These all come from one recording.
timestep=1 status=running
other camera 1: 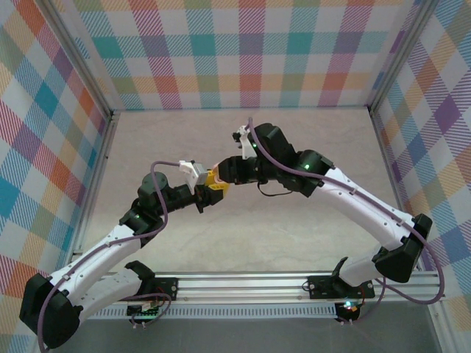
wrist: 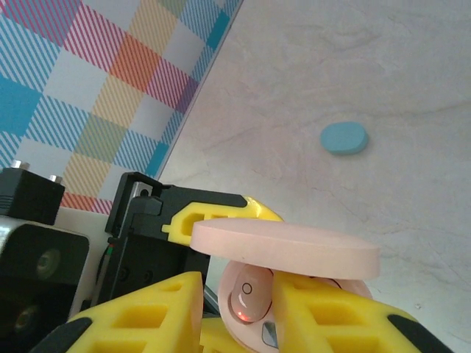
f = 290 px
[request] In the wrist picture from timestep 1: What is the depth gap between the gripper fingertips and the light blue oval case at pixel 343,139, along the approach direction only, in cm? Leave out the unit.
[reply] 29.6
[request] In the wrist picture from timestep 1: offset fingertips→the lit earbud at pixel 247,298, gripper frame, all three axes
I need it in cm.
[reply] 0.4 right; 1.8 down; 1.1 forward
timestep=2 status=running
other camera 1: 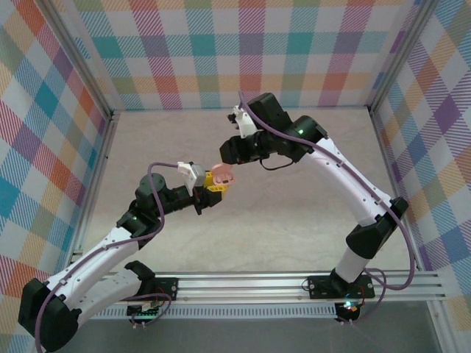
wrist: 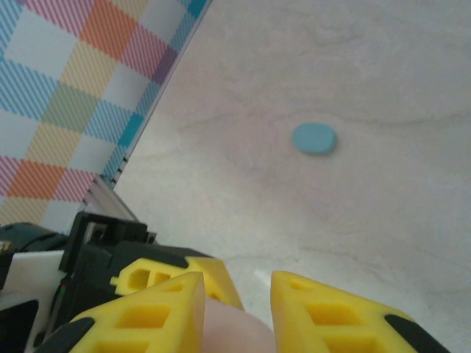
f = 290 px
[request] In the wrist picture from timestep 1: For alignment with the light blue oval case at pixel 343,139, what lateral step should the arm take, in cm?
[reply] 14.4 right
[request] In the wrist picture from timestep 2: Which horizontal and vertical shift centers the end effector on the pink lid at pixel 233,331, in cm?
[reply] 0.1 left; 2.5 down
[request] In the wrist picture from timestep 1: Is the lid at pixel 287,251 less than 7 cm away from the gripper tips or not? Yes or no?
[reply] yes
